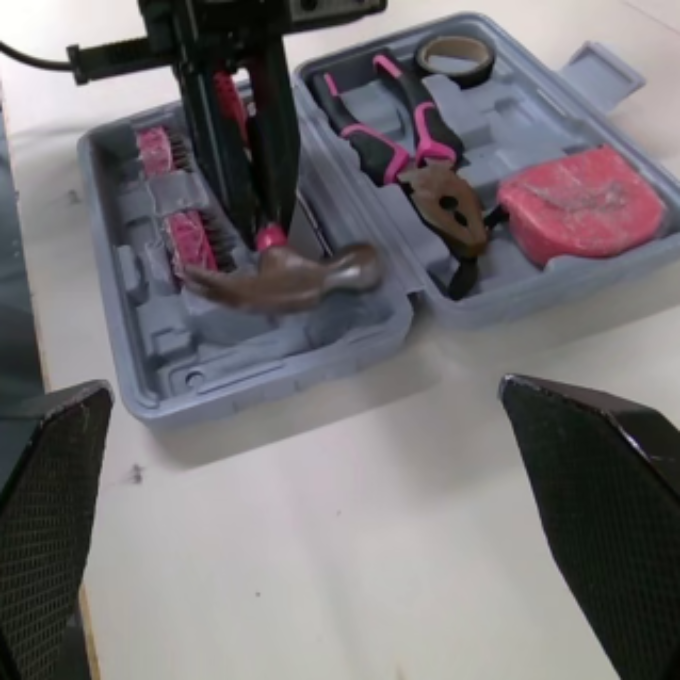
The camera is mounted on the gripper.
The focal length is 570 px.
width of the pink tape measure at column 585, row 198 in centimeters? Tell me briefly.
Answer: Approximately 5.9 centimetres.
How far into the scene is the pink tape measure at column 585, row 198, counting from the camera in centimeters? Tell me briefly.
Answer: Its depth is about 24.1 centimetres.
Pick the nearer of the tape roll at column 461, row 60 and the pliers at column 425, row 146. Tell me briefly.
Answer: The pliers is the nearer one.
